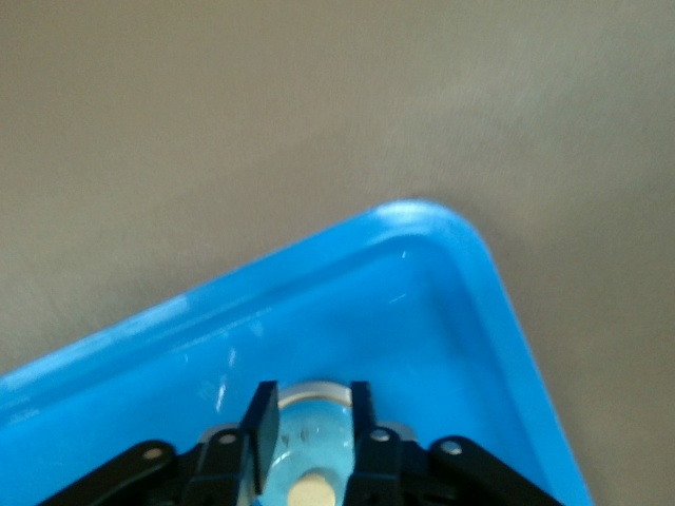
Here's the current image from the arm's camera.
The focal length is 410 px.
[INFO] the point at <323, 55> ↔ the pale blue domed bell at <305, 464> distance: 18.4 centimetres
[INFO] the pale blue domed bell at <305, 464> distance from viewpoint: 16.8 centimetres
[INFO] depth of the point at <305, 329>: 20.3 centimetres
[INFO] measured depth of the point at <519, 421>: 17.9 centimetres
